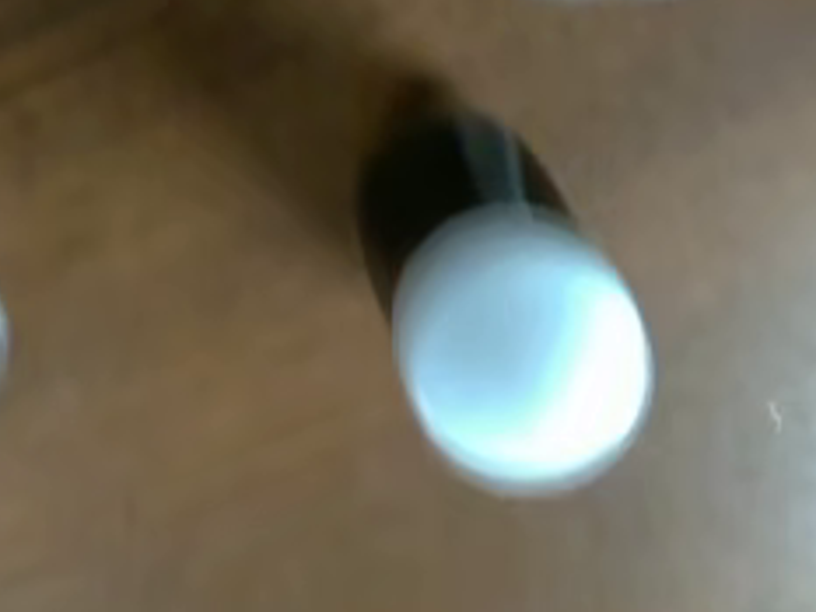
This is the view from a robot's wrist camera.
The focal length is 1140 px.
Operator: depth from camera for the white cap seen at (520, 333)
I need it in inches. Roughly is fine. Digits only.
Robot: 5
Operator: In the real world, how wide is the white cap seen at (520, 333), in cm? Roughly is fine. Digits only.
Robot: 3
